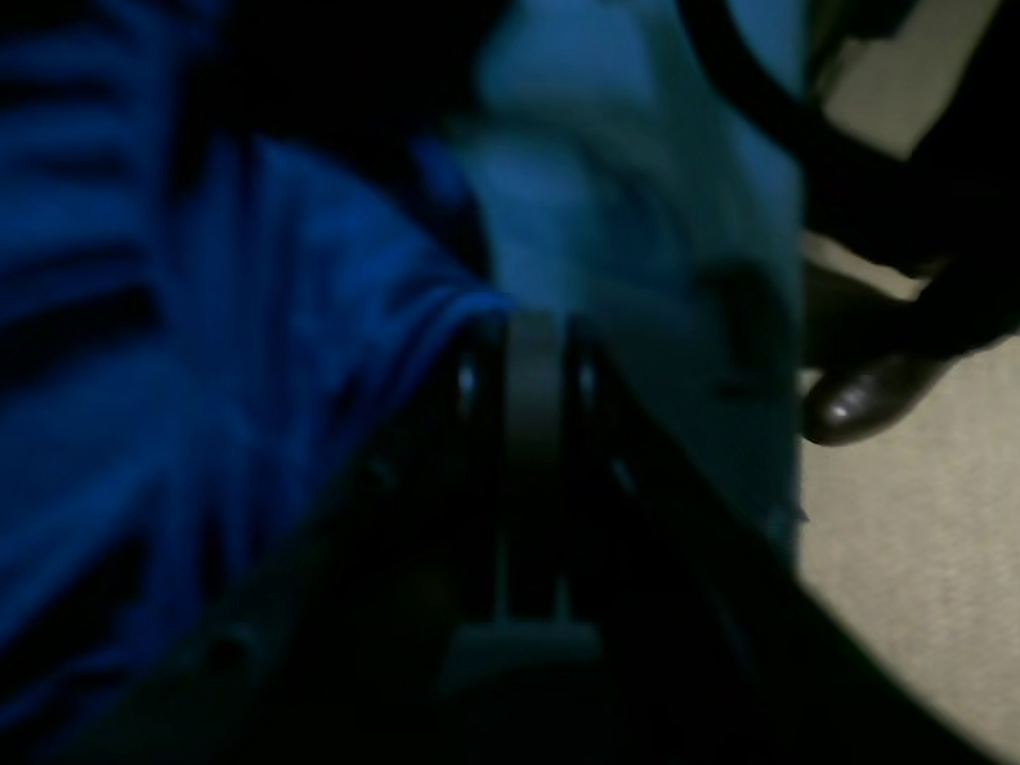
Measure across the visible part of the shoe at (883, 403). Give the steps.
Real size ≈ 8.9 cm
Edges: (873, 360), (889, 428)
Size in the image = √((889 - 873)² + (428 - 360)²) = 70 px
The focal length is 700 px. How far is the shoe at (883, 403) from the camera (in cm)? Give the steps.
Distance = focal length × real size / size in the image = 700 × 8.9 / 70 = 89.0 cm
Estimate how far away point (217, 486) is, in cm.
18.7
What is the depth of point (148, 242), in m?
0.198
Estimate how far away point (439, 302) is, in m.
0.185
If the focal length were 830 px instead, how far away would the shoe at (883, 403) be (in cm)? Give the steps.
Distance = focal length × real size / size in the image = 830 × 8.9 / 70 = 105.5 cm
